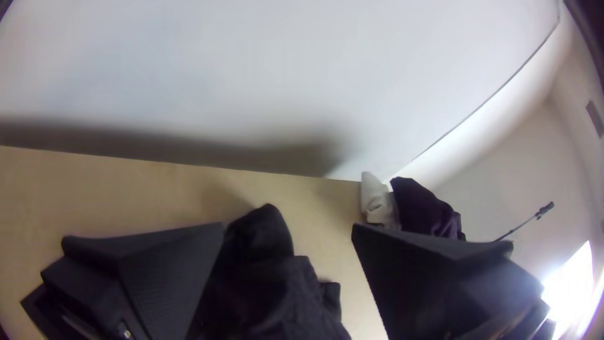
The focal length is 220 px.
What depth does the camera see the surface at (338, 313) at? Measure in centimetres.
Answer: 29.8 centimeters
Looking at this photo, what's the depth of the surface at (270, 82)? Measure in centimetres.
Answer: 37.5 centimeters
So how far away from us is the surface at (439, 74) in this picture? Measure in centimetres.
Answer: 42.2 centimeters
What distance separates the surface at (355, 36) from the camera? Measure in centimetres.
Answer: 31.6 centimeters
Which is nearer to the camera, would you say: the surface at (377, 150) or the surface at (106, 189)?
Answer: The surface at (106, 189)
